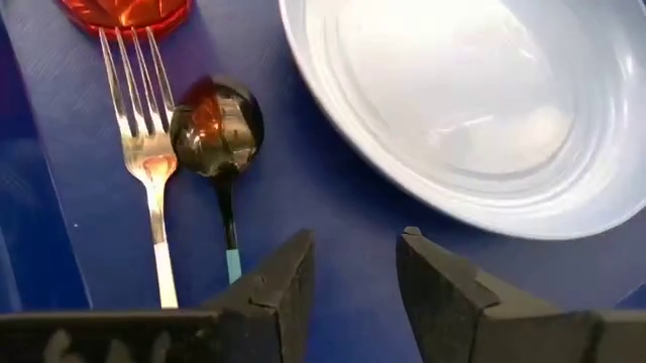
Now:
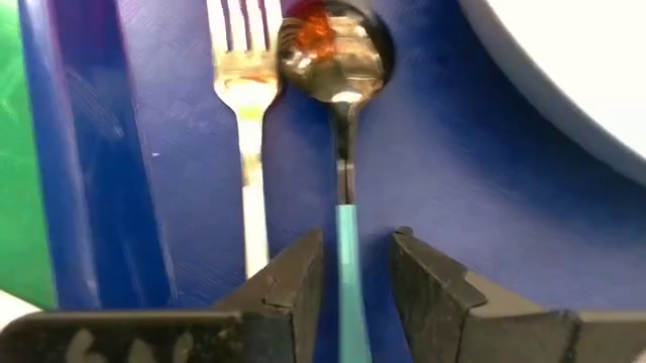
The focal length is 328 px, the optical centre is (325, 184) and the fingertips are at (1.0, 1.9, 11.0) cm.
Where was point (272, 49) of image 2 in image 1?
[169, 131]
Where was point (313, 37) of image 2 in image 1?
[204, 118]
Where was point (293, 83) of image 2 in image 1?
[187, 157]
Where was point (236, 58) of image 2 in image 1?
[140, 140]
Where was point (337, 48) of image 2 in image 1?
[225, 126]
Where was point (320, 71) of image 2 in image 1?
[209, 146]
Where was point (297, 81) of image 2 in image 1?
[190, 155]
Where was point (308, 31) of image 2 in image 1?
[200, 113]
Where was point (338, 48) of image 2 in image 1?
[225, 126]
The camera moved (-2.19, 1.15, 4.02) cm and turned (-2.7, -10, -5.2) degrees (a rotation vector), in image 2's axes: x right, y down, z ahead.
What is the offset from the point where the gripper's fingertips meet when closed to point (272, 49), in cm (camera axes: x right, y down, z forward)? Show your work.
Same point in image 1: (169, 131)
Lens distortion: small
With the camera's turn undone = (169, 131) rotated by (2.7, 10, 5.2) degrees = (239, 108)
Parallax in y = 108 - 49 = 59 px
Pixels from centre = 108 - 184 = -76 px
Depth = (focal length * move down - pixels from centre * move ahead) / parallax = (328 * 1.15 - (-76) * 4.02) / 59 = (377.2 - (-305.52)) / 59 = 682.72 / 59 = 11.6 cm
Right of the camera = (x - centre x) * depth / focal length = (272 - 325) * 11.6 / 328 = -1.9 cm
Down from the camera = (y - centre y) * depth / focal length = (49 - 184) * 11.6 / 328 = -4.8 cm
Offset = (right, down, depth) - fingertips = (-1.9, -4.8, 11.6) - (1.0, 1.9, 11.0) = (-2.9, -6.7, 0.6) cm
Between the fingers? no
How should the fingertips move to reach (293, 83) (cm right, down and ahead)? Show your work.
Same point in image 1: (187, 157)
Lens distortion: small
With the camera's turn undone = (187, 157) rotated by (2.7, 10, 5.2) degrees = (253, 134)
Parallax in y = 134 - 83 = 51 px
Pixels from centre = 134 - 184 = -50 px
Depth = (focal length * move down - pixels from centre * move ahead) / parallax = (328 * 1.15 - (-50) * 4.02) / 51 = (377.2 - (-201)) / 51 = 578.2 / 51 = 11.3 cm
Right of the camera = (x - centre x) * depth / focal length = (293 - 325) * 11.3 / 328 = -1.1 cm
Down from the camera = (y - centre y) * depth / focal length = (83 - 184) * 11.3 / 328 = -3.5 cm
Offset = (right, down, depth) - fingertips = (-1.1, -3.5, 11.3) - (1.0, 1.9, 11.0) = (-2.1, -5.4, 0.3) cm
Between the fingers? no
